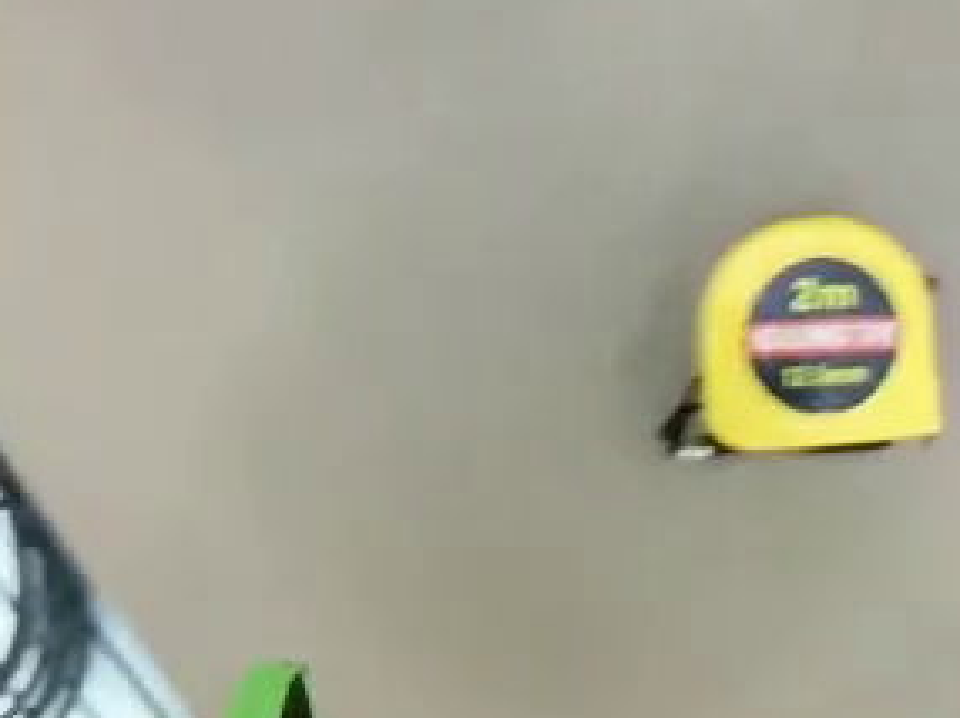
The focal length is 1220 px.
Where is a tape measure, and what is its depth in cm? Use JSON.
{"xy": [820, 310], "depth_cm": 29.7}
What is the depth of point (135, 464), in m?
0.322
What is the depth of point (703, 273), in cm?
31.9
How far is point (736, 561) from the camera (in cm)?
32.7
